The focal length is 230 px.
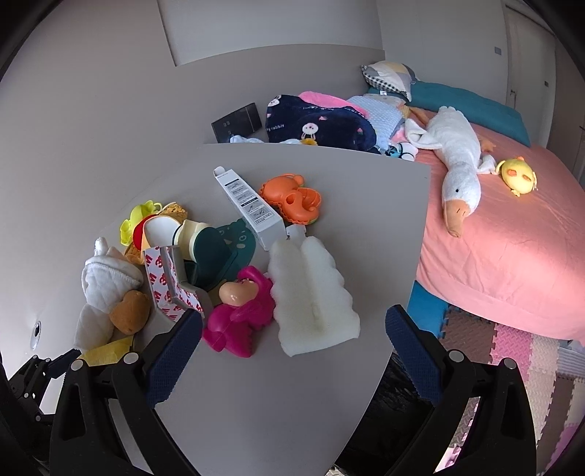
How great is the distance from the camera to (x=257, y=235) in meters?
0.198

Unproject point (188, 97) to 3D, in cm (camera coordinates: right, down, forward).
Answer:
(-24.1, -34.4, 39.4)

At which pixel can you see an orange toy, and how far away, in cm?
(292, 197), 22.3 cm

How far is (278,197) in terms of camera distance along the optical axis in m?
0.227

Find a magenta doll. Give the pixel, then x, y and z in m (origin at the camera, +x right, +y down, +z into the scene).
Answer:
[238,311], at (-0.035, 0.041, 0.135)

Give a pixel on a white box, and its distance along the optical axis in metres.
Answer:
[252, 208], 0.214 metres

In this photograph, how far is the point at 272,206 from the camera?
0.232 meters

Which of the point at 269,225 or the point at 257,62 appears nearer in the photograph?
the point at 269,225

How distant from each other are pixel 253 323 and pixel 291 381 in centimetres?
4.8

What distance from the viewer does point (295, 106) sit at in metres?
0.523

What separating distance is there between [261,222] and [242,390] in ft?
0.458

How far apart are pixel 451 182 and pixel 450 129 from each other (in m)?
0.350

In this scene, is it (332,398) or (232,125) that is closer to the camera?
(332,398)

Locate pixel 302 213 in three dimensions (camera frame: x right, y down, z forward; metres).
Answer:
(0.009, -0.031, 0.212)

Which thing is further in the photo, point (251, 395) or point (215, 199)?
point (215, 199)

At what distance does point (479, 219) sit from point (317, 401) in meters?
0.729

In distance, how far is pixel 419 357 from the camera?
0.070 metres

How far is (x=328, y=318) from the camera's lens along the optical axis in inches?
5.07

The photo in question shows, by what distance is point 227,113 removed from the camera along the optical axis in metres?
0.506

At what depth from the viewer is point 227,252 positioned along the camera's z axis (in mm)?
205
